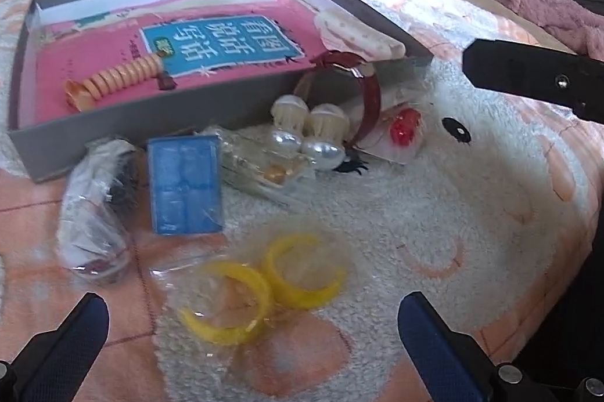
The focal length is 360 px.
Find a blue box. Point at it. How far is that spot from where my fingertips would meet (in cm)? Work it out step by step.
Where the fingertips would meet: pixel (250, 294), depth ≈ 13.1 cm
Blue box: pixel (185, 190), depth ≈ 15.0 cm
Forward = object depth - fingertip depth = 15.0 - 13.1 = 1.9 cm
Right of the fingertips ≈ -2.8 cm
Down from the fingertips ≈ -3.9 cm
Total distance = sqrt(forward^2 + right^2 + down^2) = sqrt(1.9^2 + (-2.8)^2 + (-3.9)^2) = 5.2 cm
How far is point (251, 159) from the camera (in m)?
0.174
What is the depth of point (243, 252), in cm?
16.5
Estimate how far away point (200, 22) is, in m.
0.296
